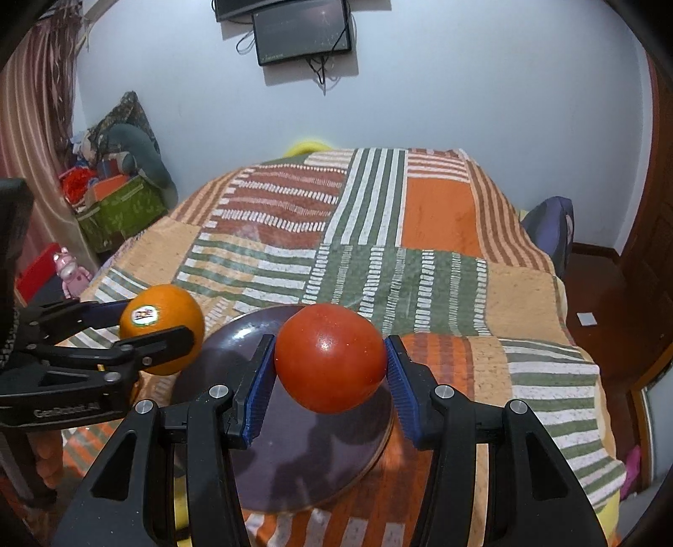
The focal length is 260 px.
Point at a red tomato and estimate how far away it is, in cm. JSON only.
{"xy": [330, 354], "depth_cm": 9.0}
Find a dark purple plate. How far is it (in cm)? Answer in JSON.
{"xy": [305, 456], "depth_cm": 15.5}
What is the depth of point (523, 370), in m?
0.170
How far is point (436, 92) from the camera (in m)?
0.823
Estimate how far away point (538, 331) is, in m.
0.234
